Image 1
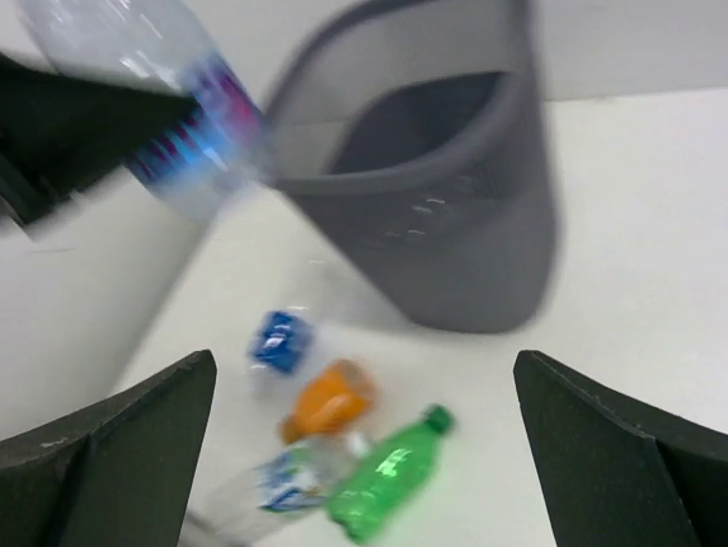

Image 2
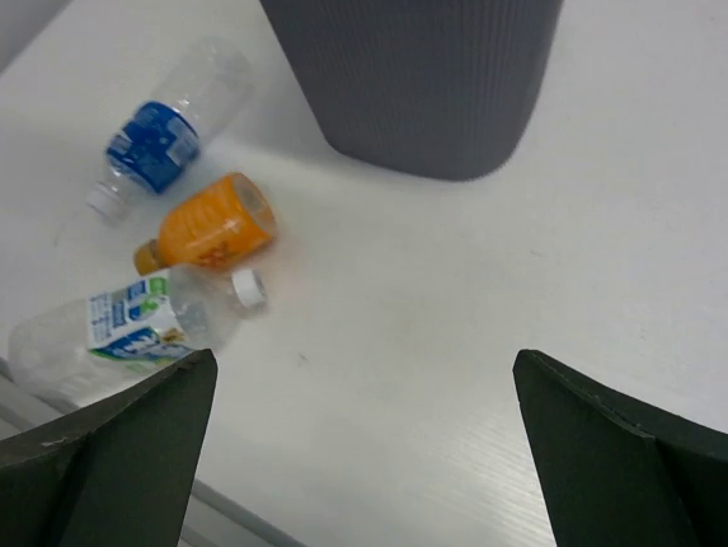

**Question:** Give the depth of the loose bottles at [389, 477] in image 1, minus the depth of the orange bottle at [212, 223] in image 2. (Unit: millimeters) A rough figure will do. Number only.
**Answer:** 100

